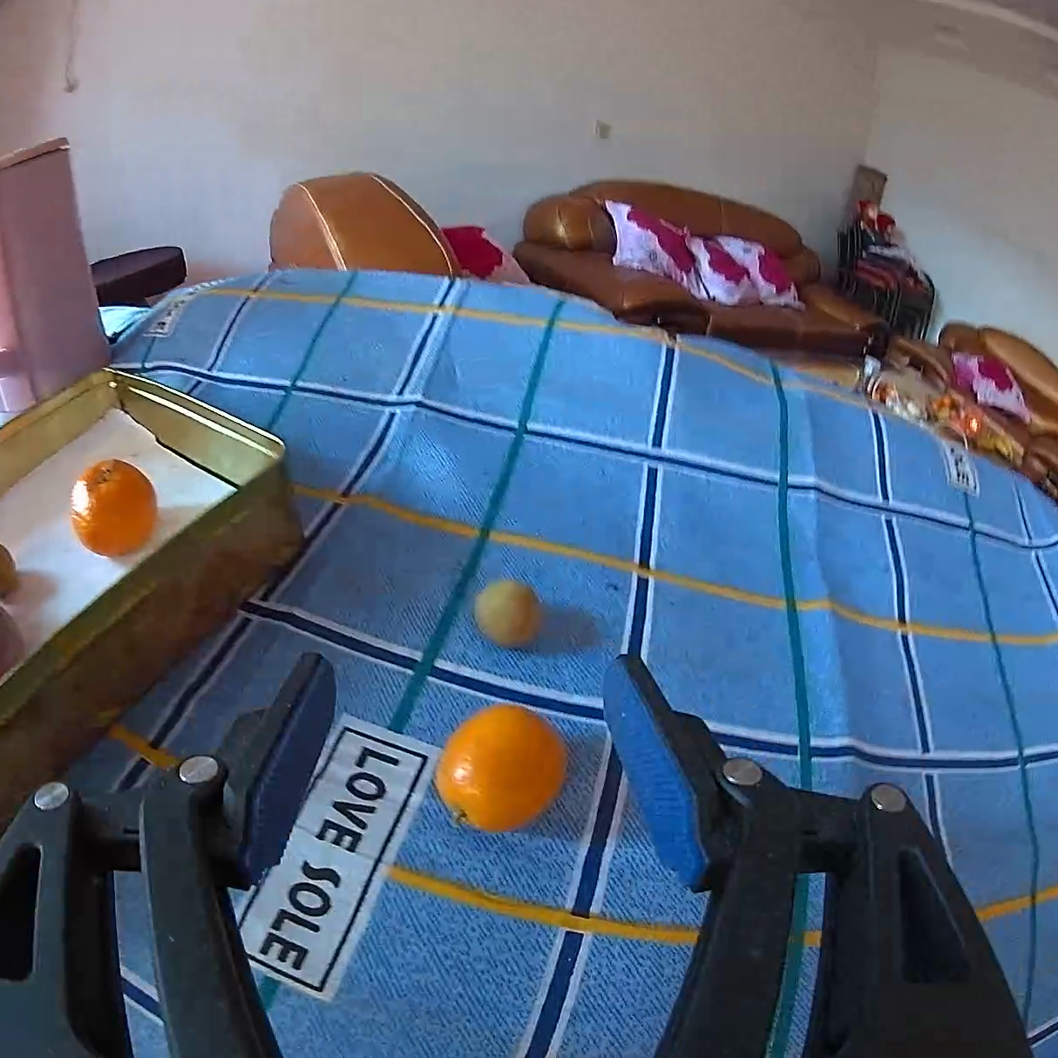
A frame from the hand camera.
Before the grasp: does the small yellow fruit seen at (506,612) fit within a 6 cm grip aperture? Yes
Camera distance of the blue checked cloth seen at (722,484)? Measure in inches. 10.7 in or so.
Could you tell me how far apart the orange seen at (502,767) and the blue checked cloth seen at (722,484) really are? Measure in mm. I get 207 mm.
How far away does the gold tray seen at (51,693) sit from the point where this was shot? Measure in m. Somewhere near 0.133 m.
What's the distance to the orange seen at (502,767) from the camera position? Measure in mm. The orange seen at (502,767) sits about 139 mm away.
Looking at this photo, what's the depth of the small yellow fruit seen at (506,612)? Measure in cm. The depth is 20.1 cm.
